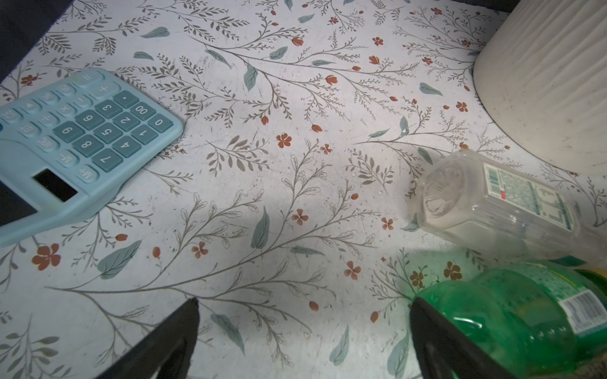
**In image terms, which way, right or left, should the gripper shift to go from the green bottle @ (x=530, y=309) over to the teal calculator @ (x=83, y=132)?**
left

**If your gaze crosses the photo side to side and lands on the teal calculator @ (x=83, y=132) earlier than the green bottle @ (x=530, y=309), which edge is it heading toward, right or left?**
right

